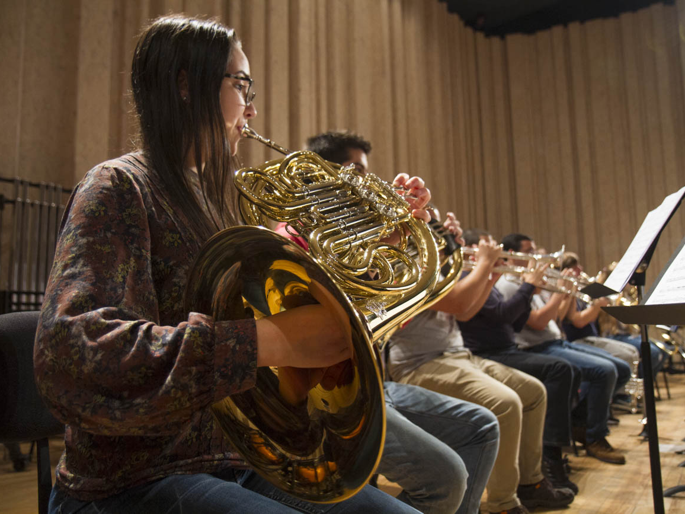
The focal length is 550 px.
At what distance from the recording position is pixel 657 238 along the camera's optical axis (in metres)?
1.58

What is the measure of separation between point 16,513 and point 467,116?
7076 millimetres

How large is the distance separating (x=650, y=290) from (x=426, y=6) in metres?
6.34

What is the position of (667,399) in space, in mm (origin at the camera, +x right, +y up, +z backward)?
(3094, -1361, -5305)

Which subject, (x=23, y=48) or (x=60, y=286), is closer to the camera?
(x=60, y=286)

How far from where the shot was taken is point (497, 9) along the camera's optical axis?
305 inches

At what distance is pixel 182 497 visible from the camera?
0.78m

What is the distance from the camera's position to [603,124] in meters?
7.67

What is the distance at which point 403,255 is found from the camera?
1112 mm

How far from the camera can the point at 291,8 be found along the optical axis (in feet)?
16.2

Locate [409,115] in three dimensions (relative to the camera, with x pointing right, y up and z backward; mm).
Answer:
(763, 1611, -6244)

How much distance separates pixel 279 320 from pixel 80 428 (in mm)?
293

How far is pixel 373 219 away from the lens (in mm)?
1149

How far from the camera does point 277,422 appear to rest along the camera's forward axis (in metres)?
0.88

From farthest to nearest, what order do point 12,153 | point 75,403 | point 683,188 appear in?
point 12,153 → point 683,188 → point 75,403

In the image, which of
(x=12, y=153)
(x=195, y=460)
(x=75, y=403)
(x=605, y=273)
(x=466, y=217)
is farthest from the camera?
(x=466, y=217)

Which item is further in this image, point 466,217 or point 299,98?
point 466,217

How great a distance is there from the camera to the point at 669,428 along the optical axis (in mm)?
3836

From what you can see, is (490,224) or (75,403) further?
(490,224)

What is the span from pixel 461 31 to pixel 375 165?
3268 mm

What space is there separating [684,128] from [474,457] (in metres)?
7.35

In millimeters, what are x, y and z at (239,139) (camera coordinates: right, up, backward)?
(-229, 261, -1206)

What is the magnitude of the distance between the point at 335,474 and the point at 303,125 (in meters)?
4.25
